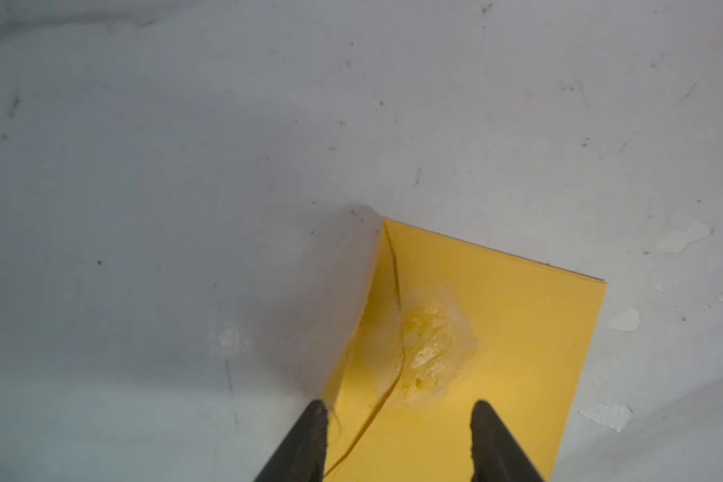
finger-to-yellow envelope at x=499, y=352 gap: 7 cm
